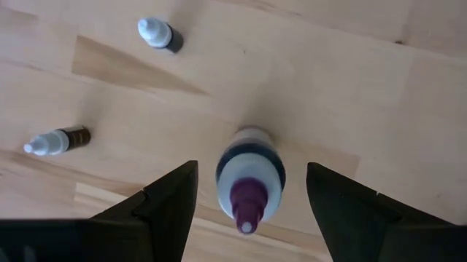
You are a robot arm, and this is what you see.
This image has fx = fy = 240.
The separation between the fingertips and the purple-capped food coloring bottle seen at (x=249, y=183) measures 1.5 centimeters.
